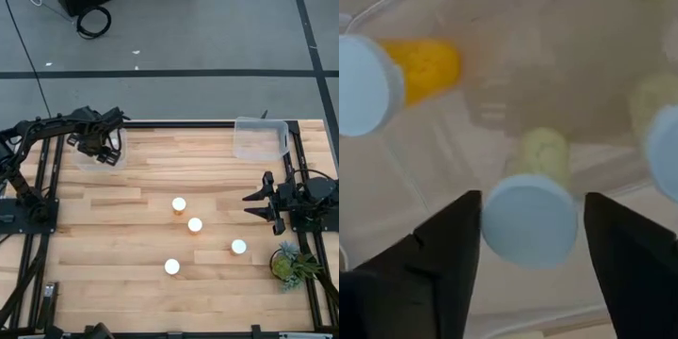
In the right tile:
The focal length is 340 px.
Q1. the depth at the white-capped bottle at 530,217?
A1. 9.4 centimeters

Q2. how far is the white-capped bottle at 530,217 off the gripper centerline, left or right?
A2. left: 0.4 centimeters

